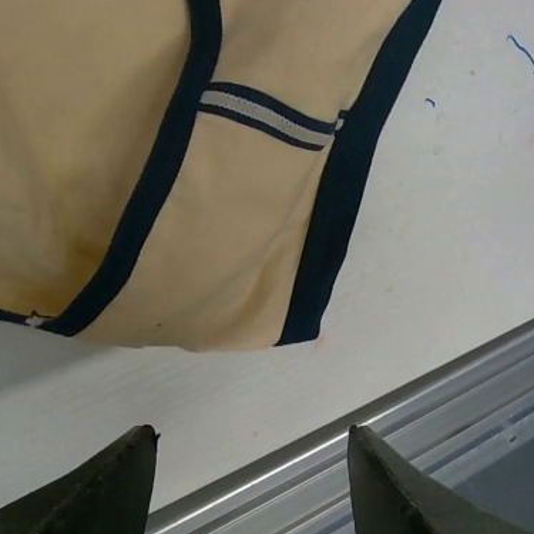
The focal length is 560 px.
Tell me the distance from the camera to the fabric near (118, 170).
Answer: 150 millimeters
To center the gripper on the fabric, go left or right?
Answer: left
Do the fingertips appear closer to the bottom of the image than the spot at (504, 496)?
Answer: no
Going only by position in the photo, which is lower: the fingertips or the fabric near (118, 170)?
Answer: the fingertips
